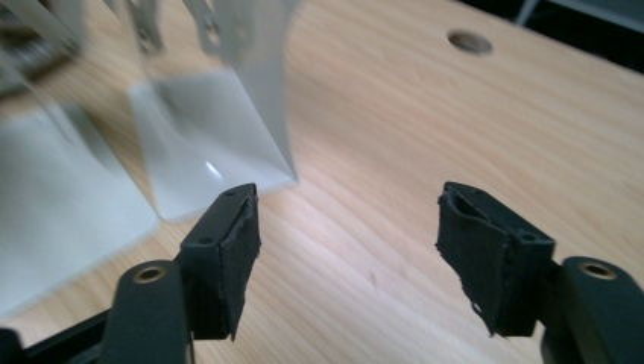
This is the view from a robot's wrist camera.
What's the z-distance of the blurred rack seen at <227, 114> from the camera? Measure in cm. 24.6 centimetres.
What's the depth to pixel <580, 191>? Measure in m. 0.235 metres.
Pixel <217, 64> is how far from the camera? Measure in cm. 28.2 centimetres.
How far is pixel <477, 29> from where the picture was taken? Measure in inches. 14.7 inches.
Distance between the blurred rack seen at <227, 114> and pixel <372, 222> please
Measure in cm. 13.4 centimetres.
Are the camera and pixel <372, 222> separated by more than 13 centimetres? Yes.
